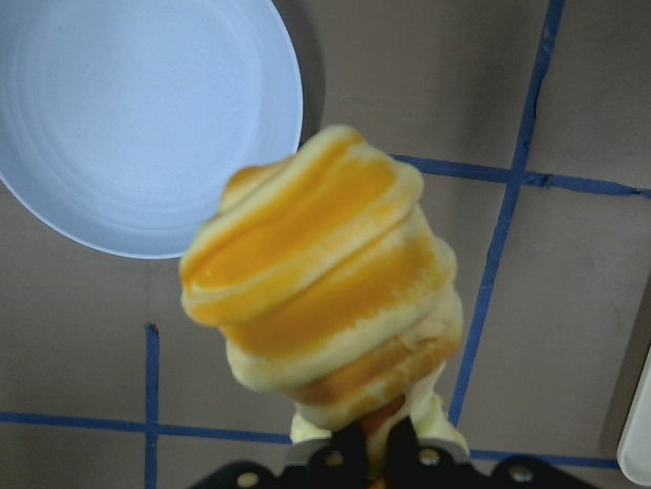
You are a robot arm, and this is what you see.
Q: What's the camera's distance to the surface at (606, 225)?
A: It's roughly 14.1in from the lens.
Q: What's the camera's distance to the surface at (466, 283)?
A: It's roughly 14.6in from the lens.
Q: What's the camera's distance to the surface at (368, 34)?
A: It's roughly 12.1in from the lens.
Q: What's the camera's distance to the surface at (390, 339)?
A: It's roughly 4.7in from the lens.
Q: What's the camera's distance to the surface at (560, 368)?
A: It's roughly 15.7in from the lens.
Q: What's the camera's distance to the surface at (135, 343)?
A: It's roughly 14.9in from the lens.
